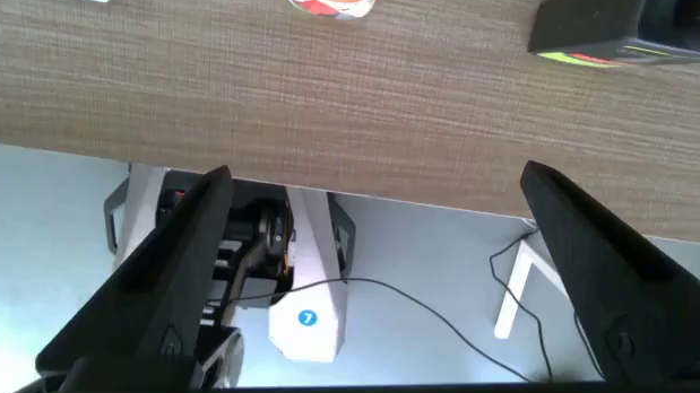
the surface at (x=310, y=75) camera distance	10.1 inches
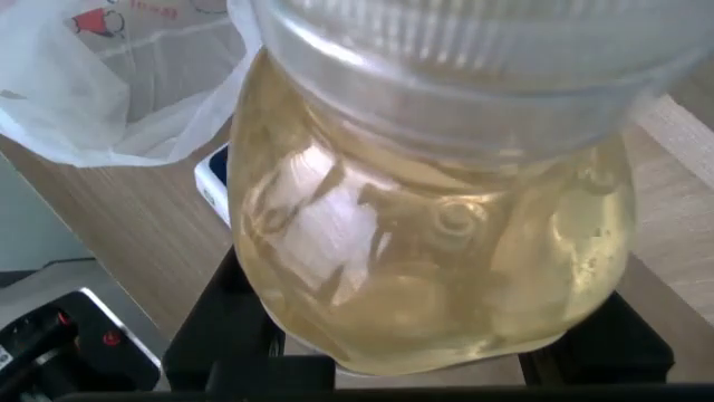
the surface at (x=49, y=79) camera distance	12.7 inches
